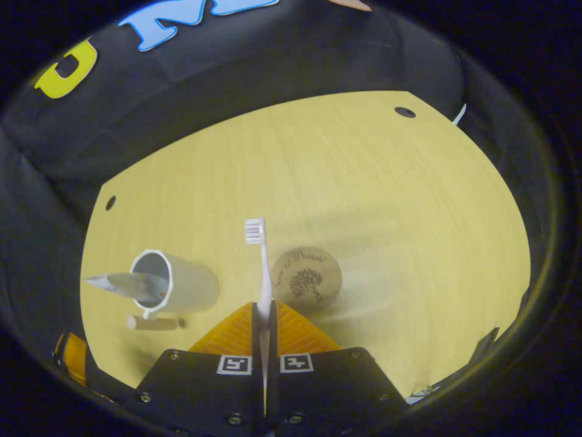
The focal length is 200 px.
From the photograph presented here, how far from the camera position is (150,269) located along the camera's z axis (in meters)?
0.180

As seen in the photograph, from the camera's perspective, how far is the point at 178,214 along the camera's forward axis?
1.121 feet

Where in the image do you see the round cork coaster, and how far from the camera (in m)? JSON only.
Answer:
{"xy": [307, 281], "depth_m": 0.226}

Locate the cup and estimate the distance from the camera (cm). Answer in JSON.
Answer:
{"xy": [178, 286], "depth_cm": 16.0}

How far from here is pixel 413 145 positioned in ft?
1.011

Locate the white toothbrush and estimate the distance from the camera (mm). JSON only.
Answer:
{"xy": [267, 286], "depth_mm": 141}

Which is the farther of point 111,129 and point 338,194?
point 111,129

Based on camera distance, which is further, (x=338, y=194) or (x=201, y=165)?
(x=201, y=165)

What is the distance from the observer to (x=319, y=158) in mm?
338

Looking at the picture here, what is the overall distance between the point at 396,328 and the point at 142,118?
0.738m

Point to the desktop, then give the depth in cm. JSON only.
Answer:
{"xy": [336, 182], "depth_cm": 30.0}

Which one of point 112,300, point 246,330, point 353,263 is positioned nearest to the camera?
point 246,330

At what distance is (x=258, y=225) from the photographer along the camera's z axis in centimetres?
15.1

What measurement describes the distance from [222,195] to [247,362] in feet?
1.060

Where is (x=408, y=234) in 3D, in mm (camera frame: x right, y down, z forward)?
(155, 19, 229)

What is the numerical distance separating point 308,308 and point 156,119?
62.0cm

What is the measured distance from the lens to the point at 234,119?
0.486 m

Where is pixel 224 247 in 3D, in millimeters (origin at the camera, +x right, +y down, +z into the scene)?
(-97, 47, 276)

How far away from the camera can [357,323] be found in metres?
0.186

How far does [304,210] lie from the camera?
0.285m

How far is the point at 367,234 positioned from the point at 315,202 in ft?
0.299
